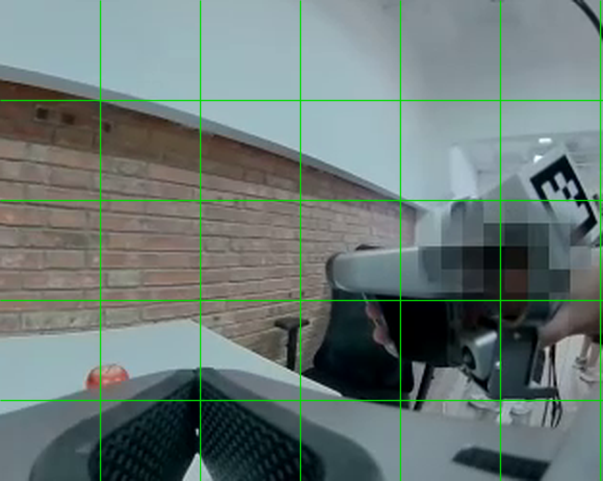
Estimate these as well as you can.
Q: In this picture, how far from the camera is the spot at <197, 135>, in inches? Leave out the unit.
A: 35.2
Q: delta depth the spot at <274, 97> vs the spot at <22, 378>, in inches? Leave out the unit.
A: 26.7
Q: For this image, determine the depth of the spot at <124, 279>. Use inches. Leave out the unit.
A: 28.1
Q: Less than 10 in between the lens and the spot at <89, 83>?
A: No.
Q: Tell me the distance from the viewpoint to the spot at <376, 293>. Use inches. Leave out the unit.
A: 7.6
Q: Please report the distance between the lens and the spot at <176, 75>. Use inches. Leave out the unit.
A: 26.9
